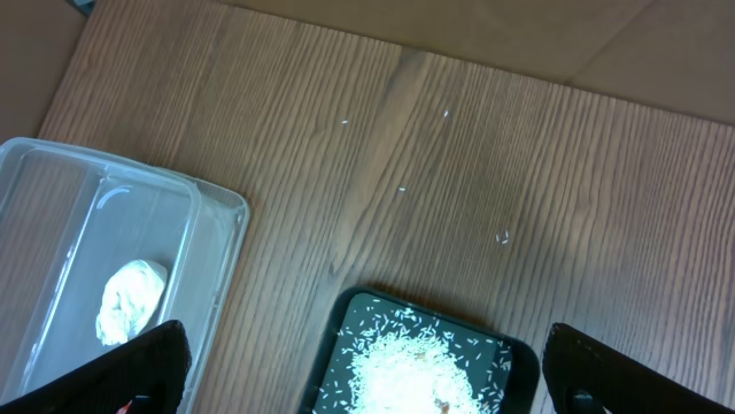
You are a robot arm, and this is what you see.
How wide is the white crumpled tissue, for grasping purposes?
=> approx. 49 mm
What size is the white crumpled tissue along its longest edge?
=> approx. 82 mm
